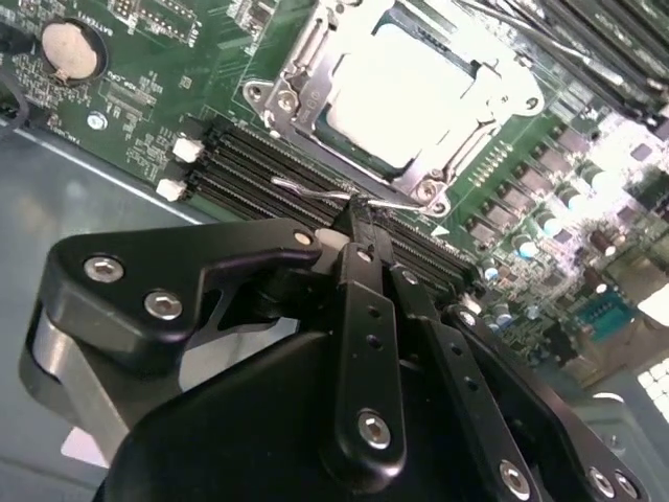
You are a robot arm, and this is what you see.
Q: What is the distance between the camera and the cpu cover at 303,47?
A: 150 mm.
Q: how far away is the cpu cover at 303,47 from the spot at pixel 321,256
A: Close to 82 mm.
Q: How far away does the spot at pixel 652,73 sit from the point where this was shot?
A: The depth is 150 mm.
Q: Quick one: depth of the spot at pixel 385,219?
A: Depth: 192 mm.
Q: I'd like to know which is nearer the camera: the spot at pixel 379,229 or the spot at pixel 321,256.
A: The spot at pixel 321,256 sits closer.
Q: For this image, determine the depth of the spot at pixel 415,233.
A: I'd say 196 mm.
